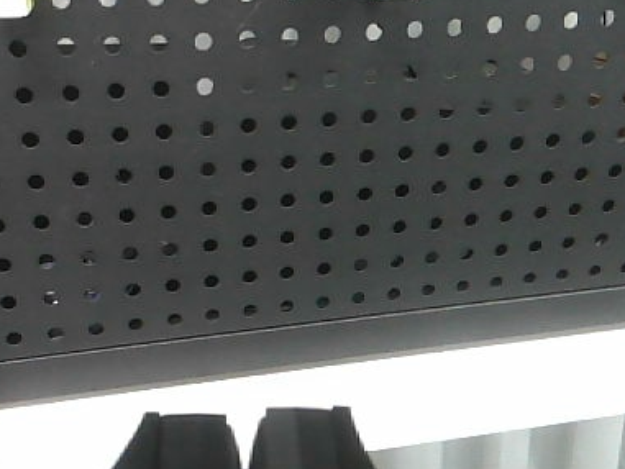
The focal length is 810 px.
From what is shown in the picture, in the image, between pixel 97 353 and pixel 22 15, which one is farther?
pixel 97 353

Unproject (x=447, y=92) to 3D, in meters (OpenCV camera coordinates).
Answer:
(0.051, -0.054, 0.320)

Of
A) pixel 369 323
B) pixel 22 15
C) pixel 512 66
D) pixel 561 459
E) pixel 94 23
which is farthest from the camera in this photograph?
pixel 561 459

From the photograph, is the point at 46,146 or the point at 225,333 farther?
the point at 225,333

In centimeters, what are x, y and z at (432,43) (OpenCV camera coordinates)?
(4.4, -7.1, 31.0)

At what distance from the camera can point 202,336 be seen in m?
0.33

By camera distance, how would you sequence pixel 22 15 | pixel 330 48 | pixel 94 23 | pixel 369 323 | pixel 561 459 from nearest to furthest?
pixel 22 15 → pixel 94 23 → pixel 330 48 → pixel 369 323 → pixel 561 459

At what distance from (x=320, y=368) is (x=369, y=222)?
7.1 centimetres

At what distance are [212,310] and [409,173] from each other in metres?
0.10

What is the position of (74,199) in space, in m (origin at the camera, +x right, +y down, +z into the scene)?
(-0.088, -0.013, 0.294)

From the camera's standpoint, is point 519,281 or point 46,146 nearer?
point 46,146

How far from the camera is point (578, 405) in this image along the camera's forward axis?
1.224 ft

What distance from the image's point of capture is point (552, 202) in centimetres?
35.3

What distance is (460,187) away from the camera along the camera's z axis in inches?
13.28

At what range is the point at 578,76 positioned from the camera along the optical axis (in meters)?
0.33

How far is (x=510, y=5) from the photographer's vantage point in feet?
1.03

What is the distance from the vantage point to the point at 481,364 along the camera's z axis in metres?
0.37

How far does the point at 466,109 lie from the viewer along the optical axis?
12.78 inches

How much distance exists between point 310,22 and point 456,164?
85mm

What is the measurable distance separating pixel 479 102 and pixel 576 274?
0.10m

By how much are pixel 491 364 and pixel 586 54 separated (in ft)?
0.45

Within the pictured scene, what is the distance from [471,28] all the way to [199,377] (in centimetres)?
17.7

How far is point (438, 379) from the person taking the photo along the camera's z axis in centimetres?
36.1
